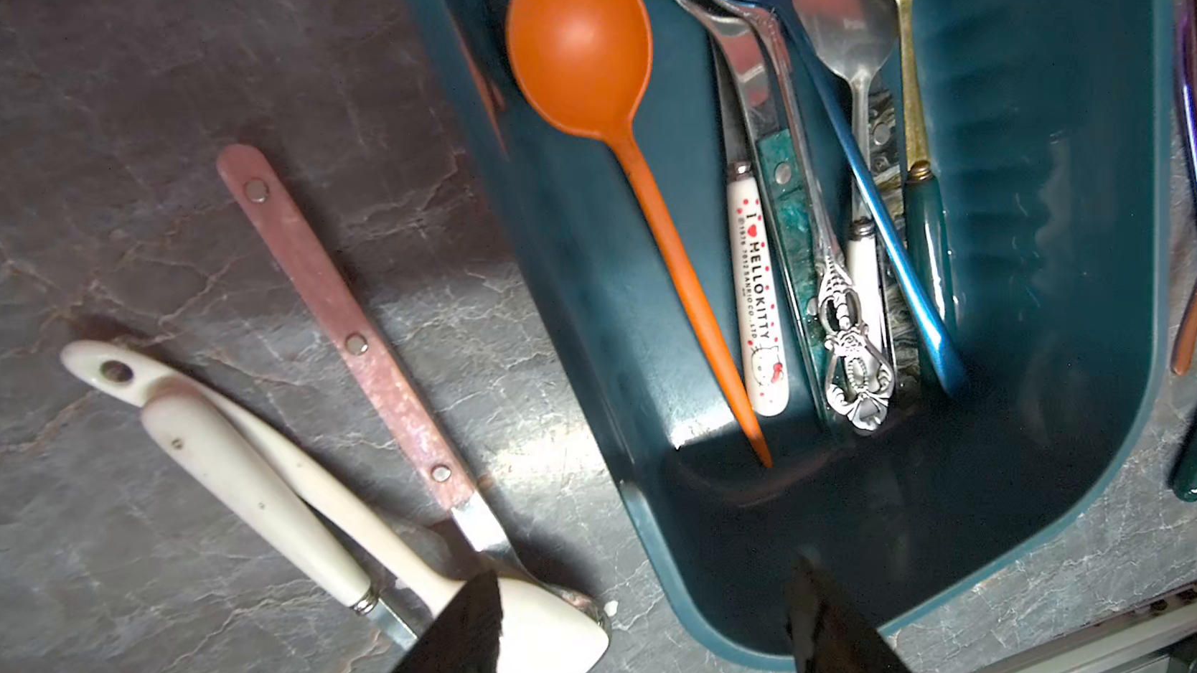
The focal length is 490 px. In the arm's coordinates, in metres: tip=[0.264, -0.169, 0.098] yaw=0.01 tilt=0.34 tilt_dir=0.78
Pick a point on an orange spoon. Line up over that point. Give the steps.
Orange spoon: pixel (578, 32)
Where the gripper would land: (627, 530)
Gap right in the picture ≈ -0.002 m
Gap up in the picture ≈ 0.113 m
Picture right, in the arm's axes = (cos(yaw), sin(yaw)) = (cos(0.01), sin(0.01)) = (1.000, 0.010)
Picture up, in the arm's axes = (-sin(yaw), cos(yaw)) = (-0.010, 1.000)
Move = gap right * picture right + gap up * picture up = -0.002 * (1.000, 0.010) + 0.113 * (-0.010, 1.000) = (-0.003, 0.113) m
Target = tip + move = (0.264, -0.169) + (-0.003, 0.113) = (0.261, -0.056) m
Distance to move = sqrt((-0.003)^2 + 0.113^2) = 0.113 m
Lined up before moving (within 0.02 m)? 0.113 >= 0.02, so no
